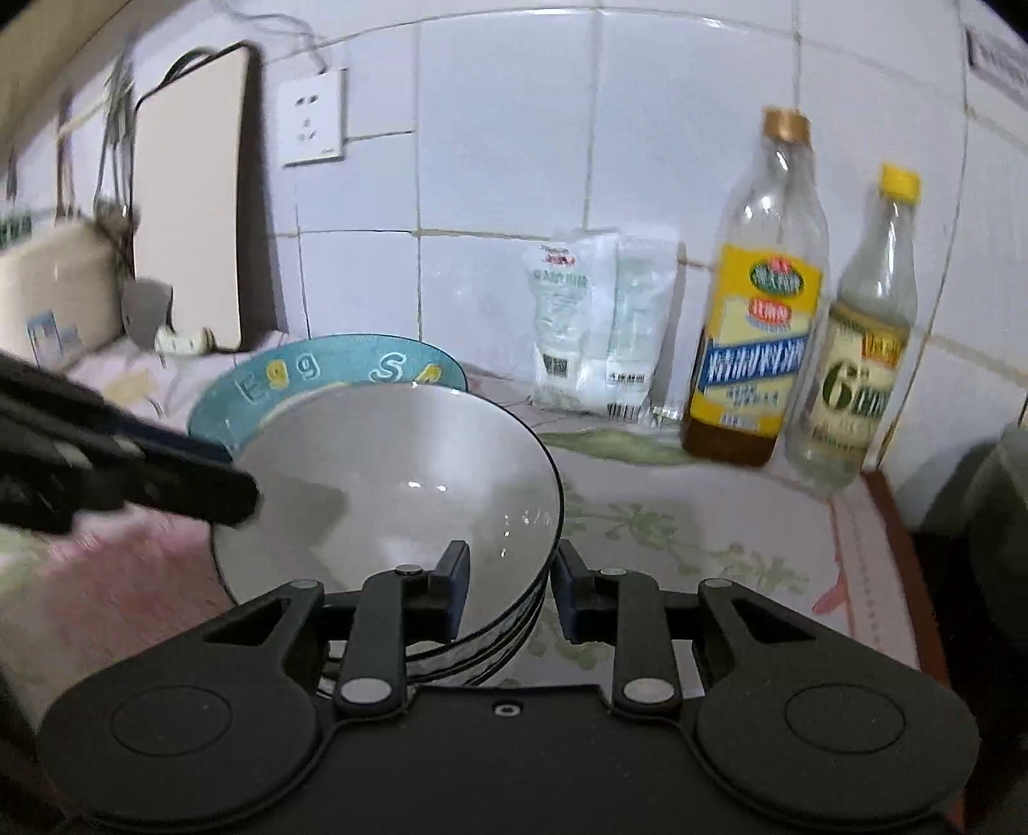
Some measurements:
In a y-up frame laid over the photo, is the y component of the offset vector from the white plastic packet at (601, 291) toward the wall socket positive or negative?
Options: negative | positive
positive
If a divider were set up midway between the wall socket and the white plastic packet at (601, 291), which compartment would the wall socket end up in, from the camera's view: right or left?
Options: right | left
left
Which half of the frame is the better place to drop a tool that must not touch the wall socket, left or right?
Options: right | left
right
